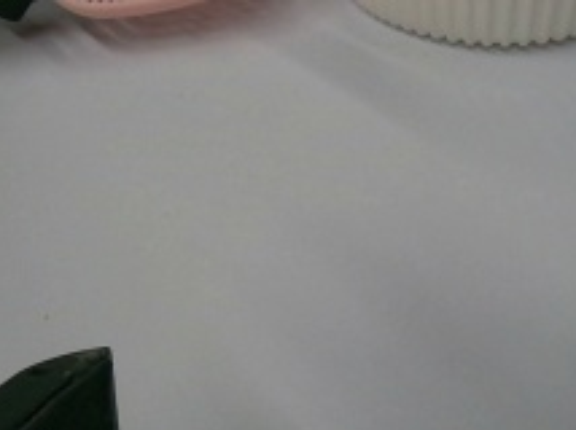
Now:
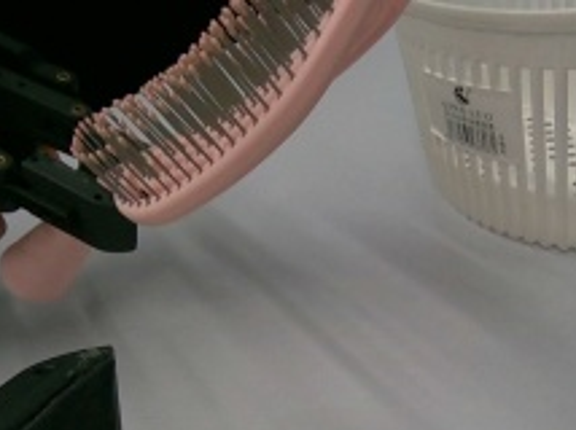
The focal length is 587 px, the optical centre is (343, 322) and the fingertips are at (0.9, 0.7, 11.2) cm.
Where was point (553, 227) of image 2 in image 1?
[461, 16]
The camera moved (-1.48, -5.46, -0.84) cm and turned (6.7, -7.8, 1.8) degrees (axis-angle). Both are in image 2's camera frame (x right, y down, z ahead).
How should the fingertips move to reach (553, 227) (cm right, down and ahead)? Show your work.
In image 1: (461, 16)
Lens distortion: small
With the camera's turn undone = (461, 16) rotated by (-6.7, 7.8, -1.8) degrees = (530, 85)
Disparity in y = 85 - 227 = -142 px
Pixels from centre = 85 - 322 = -237 px
Depth = (focal length * move down - pixels from centre * move ahead) / disparity = (587 * (-5.46) - (-237) * (-0.84)) / (-142) = (-3205.02 - 199.08) / (-142) = -3404.1 / (-142) = 24.0 cm
Right of the camera = (x - centre x) * depth / focal length = (553 - 343) * 24.0 / 587 = 8.6 cm
Down from the camera = (y - centre y) * depth / focal length = (227 - 322) * 24.0 / 587 = -3.9 cm
Offset = (right, down, depth) - fingertips = (8.6, -3.9, 24.0) - (0.9, 0.7, 11.2) = (7.7, -4.6, 12.8) cm
Between the fingers? no
